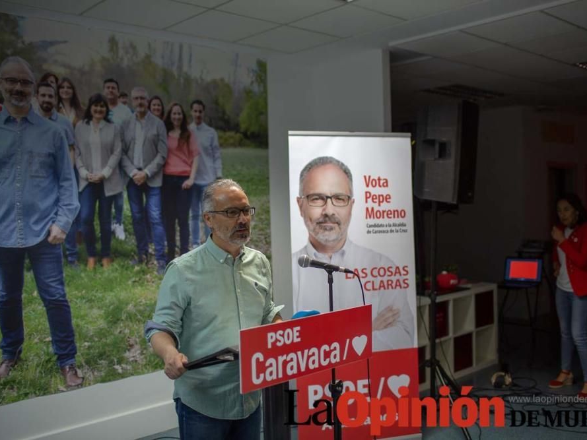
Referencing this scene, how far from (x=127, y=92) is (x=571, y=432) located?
3857 millimetres

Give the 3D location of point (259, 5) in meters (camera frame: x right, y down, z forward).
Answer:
(-0.21, -1.33, 3.63)

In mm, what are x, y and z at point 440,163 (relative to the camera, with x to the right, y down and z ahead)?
(1049, -404, 4135)

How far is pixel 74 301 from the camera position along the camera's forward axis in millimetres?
3938

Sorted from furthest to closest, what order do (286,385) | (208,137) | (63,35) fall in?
(208,137) → (63,35) → (286,385)

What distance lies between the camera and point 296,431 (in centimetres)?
413

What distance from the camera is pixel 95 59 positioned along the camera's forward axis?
4045 mm

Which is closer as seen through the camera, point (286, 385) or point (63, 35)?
point (286, 385)

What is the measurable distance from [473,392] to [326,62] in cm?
307

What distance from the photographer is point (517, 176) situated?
762 centimetres

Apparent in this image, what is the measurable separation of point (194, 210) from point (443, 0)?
2359 millimetres

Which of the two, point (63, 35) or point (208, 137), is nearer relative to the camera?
point (63, 35)

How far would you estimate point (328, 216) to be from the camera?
3.75 metres

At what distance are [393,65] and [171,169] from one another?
2.28 meters

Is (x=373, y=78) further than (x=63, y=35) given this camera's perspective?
Yes

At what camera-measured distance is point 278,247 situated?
502 cm

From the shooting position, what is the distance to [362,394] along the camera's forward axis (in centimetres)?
366

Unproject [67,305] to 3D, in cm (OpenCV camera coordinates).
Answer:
(-150, 56, 390)

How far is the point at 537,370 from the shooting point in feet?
17.4

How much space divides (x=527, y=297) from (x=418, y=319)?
7.60ft

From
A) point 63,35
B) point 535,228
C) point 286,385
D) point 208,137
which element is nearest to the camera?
point 286,385

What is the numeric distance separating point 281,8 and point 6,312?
2557 millimetres

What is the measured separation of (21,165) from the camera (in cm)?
366
